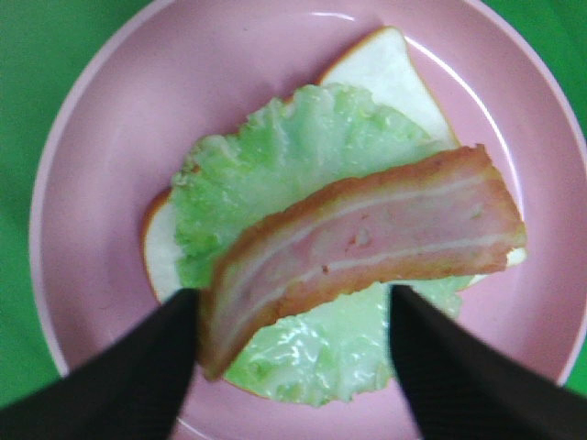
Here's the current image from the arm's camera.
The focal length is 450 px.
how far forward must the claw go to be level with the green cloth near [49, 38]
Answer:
81 mm
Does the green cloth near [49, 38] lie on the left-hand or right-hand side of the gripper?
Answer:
left
